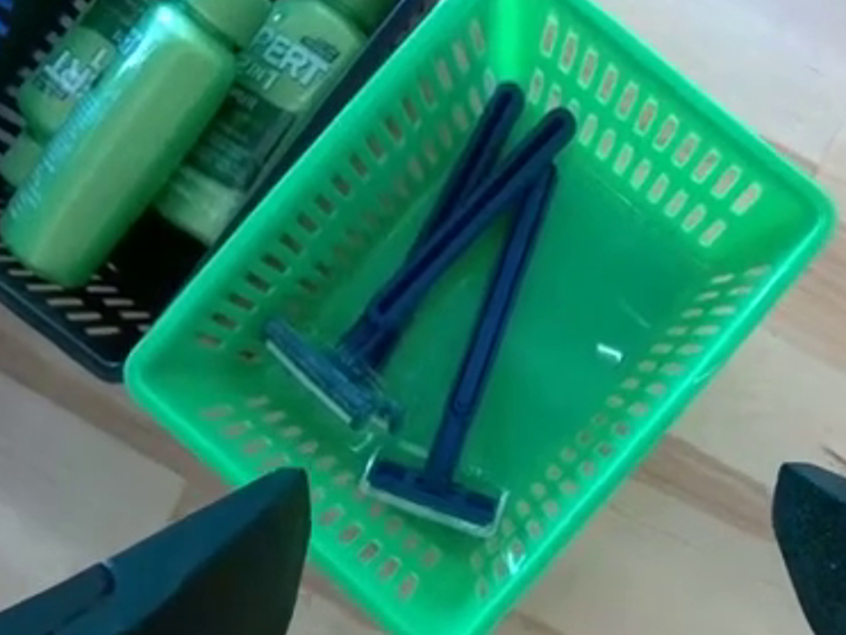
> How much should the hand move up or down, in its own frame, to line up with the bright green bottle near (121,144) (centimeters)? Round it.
It's 5 centimeters up in the gripper's frame.
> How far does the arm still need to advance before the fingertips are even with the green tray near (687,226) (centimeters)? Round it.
Looks like 14 centimeters.
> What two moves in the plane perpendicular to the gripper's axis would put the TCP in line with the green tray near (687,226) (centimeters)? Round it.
Move 5 centimeters to the right and 2 centimeters up.
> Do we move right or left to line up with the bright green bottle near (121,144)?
left
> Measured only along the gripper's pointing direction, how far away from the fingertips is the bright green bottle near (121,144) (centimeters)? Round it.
12 centimeters more.
